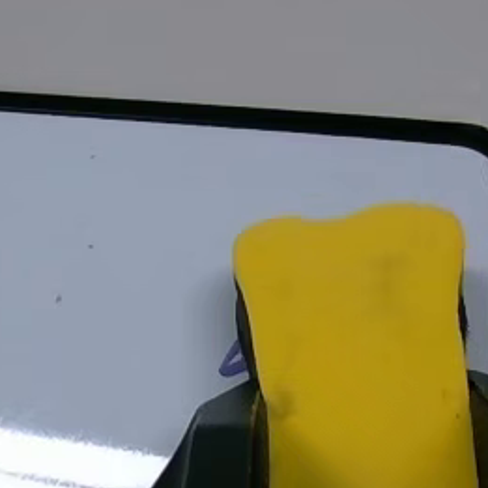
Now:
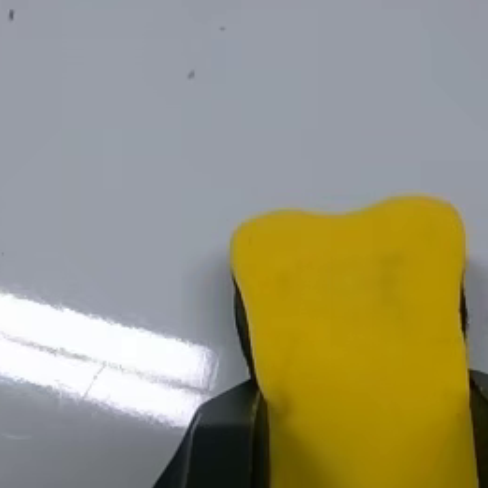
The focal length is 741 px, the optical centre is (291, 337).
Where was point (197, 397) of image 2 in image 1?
out of view
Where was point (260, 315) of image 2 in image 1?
moved
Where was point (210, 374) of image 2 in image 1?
out of view
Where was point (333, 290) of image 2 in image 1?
moved
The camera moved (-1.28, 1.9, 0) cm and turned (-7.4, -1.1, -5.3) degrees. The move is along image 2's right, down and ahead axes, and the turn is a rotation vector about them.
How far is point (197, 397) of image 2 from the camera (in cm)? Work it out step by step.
In image 1: out of view, so can't triangulate
Depth by eye ≈ 12.0 cm
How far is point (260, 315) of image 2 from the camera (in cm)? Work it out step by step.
In image 1: it moved, so can't triangulate
Depth by eye ≈ 10.3 cm
